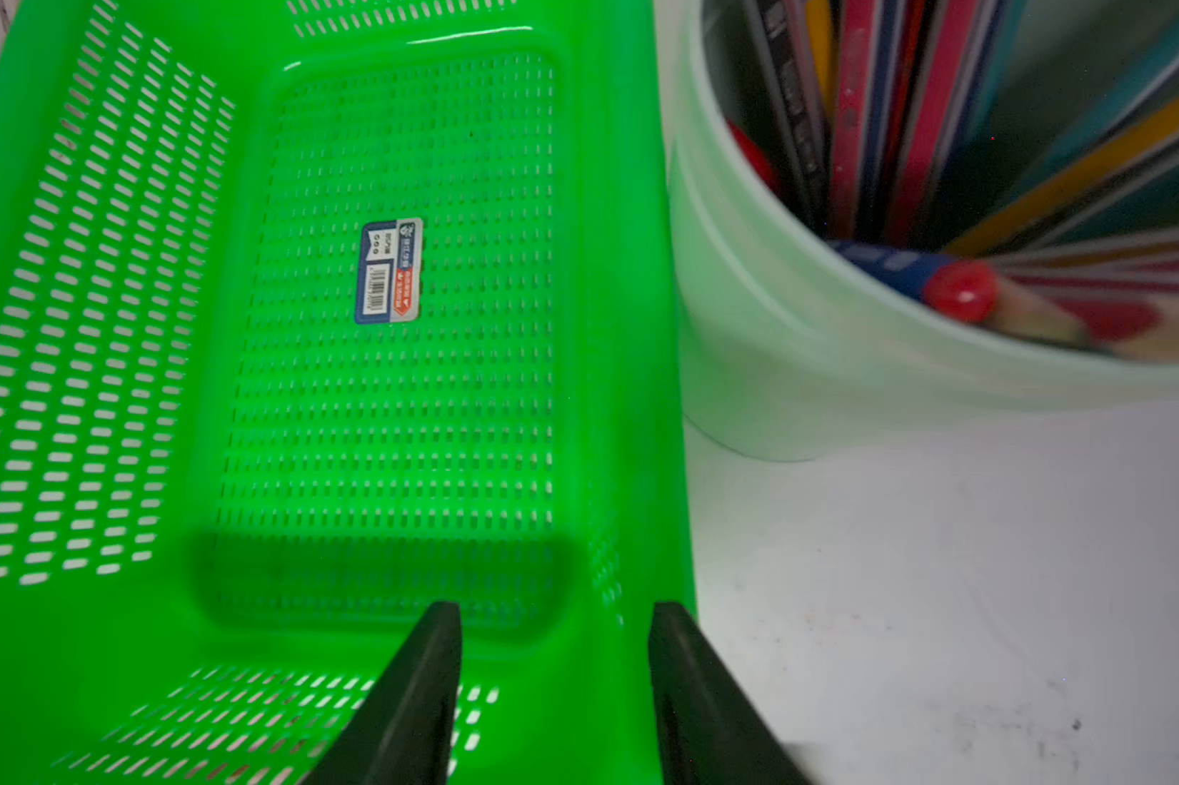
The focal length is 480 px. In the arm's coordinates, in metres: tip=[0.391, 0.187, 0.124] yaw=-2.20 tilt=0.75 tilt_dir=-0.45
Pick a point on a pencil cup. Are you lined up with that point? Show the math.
Pencil cup: pixel (783, 373)
Where the gripper would land if lowered vertically: (585, 565)
Error right in the image: about 0.052 m
Error up in the image: about 0.049 m
Image right, in the arm's axes = (cos(yaw), sin(yaw)) = (cos(-2.20), sin(-2.20)) = (-0.589, -0.808)
Image up, in the arm's axes = (-sin(yaw), cos(yaw)) = (0.808, -0.589)
Move = error right * image right + error up * image up = 0.052 * (-0.589, -0.808) + 0.049 * (0.808, -0.589) = (0.009, -0.071) m
New position = tip + move = (0.391, 0.187) + (0.009, -0.071) = (0.400, 0.116) m
Distance to move = sqrt(0.009^2 + (-0.071)^2) = 0.072 m
Lined up (within 0.02 m)? 0.072 >= 0.02, so no
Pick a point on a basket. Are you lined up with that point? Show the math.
Basket: pixel (78, 300)
Where the gripper would land if lowered vertically: (585, 565)
Error right in the image: about -0.207 m
Error up in the image: about 0.096 m
Image right, in the arm's axes = (cos(yaw), sin(yaw)) = (cos(-2.20), sin(-2.20)) = (-0.589, -0.808)
Image up, in the arm's axes = (-sin(yaw), cos(yaw)) = (0.808, -0.589)
Move = error right * image right + error up * image up = -0.207 * (-0.589, -0.808) + 0.096 * (0.808, -0.589) = (0.199, 0.111) m
New position = tip + move = (0.391, 0.187) + (0.199, 0.111) = (0.590, 0.298) m
Distance to move = sqrt(0.199^2 + 0.111^2) = 0.228 m
Lined up (within 0.02 m)? 0.228 >= 0.02, so no
